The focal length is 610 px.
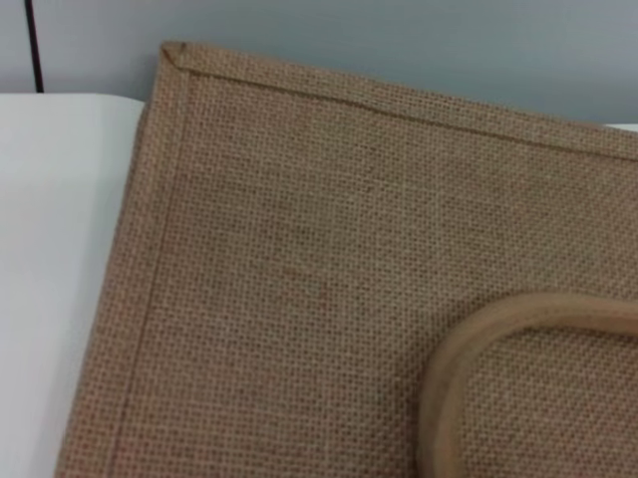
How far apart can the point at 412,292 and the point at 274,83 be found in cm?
8.3

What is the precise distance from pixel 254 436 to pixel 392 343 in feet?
0.15

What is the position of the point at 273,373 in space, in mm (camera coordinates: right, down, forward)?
(-10, 35, 162)

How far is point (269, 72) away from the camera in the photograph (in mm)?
203

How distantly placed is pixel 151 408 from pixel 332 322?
5.3 centimetres

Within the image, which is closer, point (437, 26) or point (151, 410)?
point (151, 410)

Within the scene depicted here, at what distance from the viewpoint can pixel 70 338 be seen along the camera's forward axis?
0.17 metres

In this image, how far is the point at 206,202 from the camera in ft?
0.59

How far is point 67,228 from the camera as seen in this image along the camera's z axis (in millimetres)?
183

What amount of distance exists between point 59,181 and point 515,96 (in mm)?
181

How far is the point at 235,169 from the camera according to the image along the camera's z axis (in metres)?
0.19

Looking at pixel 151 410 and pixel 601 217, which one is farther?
pixel 601 217

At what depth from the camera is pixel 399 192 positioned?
19.6cm

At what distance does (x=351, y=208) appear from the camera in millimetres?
189

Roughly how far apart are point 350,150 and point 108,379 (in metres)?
0.10

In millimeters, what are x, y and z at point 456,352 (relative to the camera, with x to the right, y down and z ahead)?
(41, 31, 172)

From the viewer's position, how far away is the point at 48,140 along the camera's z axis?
0.20 m

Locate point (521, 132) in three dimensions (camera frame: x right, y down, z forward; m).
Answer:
(0.074, -0.039, 0.217)

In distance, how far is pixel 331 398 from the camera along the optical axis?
163 millimetres

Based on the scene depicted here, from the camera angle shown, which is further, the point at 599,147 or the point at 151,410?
the point at 599,147

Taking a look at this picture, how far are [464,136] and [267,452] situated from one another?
124 millimetres
